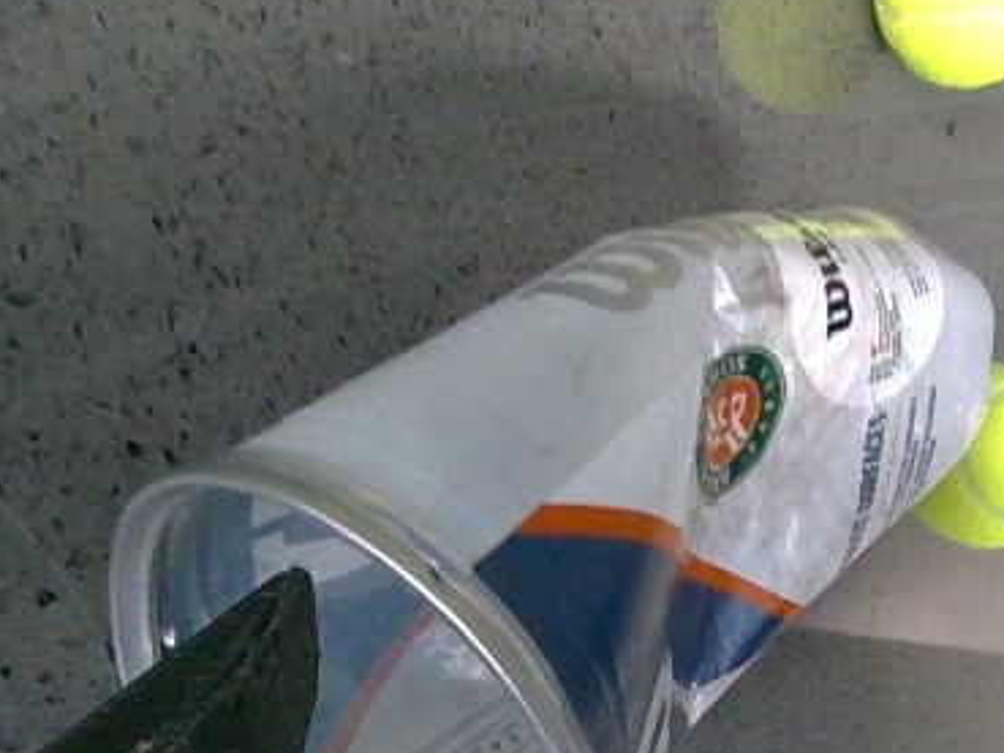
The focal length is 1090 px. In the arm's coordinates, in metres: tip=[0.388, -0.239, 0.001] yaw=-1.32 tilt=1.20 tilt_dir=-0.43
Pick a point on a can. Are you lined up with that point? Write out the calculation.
Can: pixel (559, 517)
Where the gripper would land if it went straight down: (546, 625)
Gap right in the image ~ 0.005 m
Gap up in the image ~ 0.012 m
Image right, in the arm's axes = (cos(yaw), sin(yaw)) = (cos(-1.32), sin(-1.32)) = (0.248, -0.969)
Image up, in the arm's axes = (-sin(yaw), cos(yaw)) = (0.969, 0.248)
Move = gap right * image right + gap up * image up = 0.005 * (0.248, -0.969) + 0.012 * (0.969, 0.248) = (0.013, -0.002) m
Target = tip + move = (0.388, -0.239) + (0.013, -0.002) = (0.401, -0.241) m
Length of the move = sqrt(0.013**2 + (-0.002)**2) = 0.013 m
Lined up (within 0.02 m)? 0.013 < 0.02, so yes
